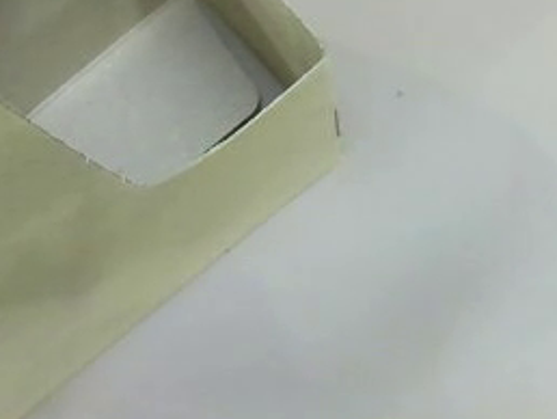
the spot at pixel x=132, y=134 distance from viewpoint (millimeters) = 259
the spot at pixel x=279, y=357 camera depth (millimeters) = 239
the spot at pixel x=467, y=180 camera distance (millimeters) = 243
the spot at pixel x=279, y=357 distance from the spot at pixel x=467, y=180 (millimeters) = 81
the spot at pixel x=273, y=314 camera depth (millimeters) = 242
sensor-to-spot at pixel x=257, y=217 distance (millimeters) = 241
